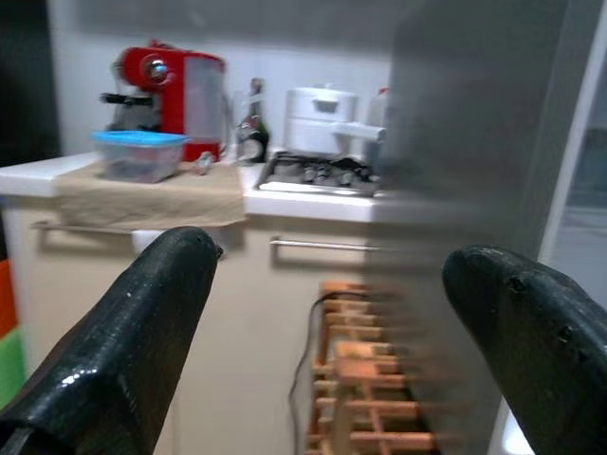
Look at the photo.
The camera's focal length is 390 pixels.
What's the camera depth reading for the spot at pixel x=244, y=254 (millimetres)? 725 mm
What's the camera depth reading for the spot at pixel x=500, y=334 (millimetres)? 82 mm
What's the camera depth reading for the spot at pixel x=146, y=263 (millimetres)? 76 mm
